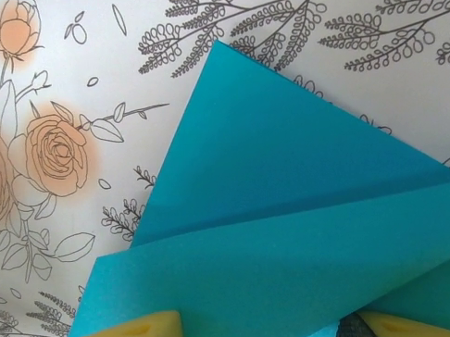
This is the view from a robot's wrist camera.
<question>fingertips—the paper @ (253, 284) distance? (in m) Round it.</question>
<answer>Distance is 0.02 meters.</answer>
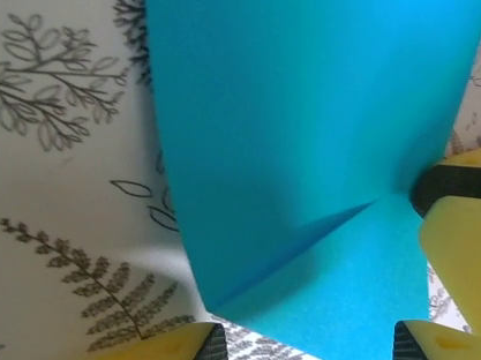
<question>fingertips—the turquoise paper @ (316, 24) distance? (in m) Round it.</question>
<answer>Distance is 0.06 meters.</answer>
